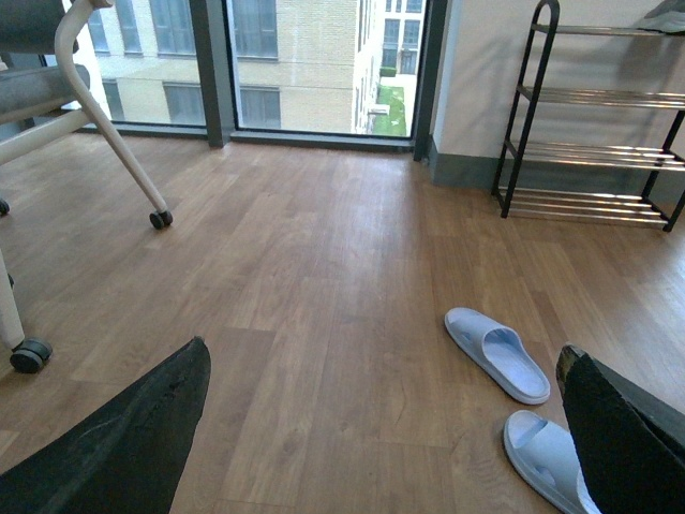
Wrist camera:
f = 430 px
Could you estimate how far point (198, 224) is from the camera in metres? Format: JSON

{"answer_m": 1.22}

Calculate the distance from the white wheeled chair @ (117, 140) to point (63, 81). Answer in metres. Format: JSON

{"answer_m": 0.16}

Quick one: depth of the white wheeled chair @ (117, 140) in metres? Format: JSON

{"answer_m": 1.01}

How far is point (63, 81) from me, looking through this camera in metres? Format: JSON

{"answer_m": 0.89}

